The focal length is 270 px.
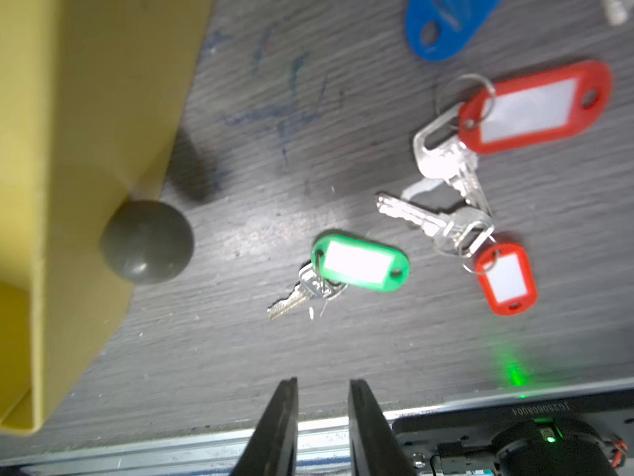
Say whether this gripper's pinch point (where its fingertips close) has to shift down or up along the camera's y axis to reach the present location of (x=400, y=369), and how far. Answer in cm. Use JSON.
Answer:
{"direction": "down", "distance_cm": 2.9}

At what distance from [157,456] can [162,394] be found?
0.364ft

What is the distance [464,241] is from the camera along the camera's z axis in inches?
4.66

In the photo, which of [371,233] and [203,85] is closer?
[203,85]

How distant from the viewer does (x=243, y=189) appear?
11.6 centimetres

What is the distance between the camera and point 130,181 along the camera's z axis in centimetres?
9.3

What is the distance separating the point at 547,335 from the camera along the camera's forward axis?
0.472ft

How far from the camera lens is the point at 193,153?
11.0 centimetres

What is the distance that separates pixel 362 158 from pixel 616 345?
18.0 centimetres

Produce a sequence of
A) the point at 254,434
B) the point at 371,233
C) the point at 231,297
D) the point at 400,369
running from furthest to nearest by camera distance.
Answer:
the point at 400,369
the point at 231,297
the point at 371,233
the point at 254,434

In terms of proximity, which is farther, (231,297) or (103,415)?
(103,415)

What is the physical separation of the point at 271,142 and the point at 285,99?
0.051 feet

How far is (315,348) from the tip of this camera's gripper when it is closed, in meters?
0.07

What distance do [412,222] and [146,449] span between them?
32.2 cm

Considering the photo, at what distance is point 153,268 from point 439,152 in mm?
110

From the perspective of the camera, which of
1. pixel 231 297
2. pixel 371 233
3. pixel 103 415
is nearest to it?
pixel 371 233

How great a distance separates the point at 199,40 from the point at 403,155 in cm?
7.9

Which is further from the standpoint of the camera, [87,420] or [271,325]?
[87,420]

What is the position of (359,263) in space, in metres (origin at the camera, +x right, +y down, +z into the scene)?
(0.021, 0.011, 0.128)

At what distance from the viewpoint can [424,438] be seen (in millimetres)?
196

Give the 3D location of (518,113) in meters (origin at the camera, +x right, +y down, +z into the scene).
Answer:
(0.069, -0.040, 0.089)

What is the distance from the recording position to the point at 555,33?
80 millimetres

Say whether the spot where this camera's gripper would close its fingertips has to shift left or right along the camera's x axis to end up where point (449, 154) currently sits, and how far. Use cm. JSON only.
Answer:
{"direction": "right", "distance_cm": 4.6}

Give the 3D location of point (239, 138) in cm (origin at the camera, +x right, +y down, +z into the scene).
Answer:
(-3.0, -3.6, 10.5)

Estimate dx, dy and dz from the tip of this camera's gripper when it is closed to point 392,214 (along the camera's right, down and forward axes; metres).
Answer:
(0.028, -0.061, 0.021)

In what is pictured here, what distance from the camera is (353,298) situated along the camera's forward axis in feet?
0.47

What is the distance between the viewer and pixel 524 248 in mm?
118
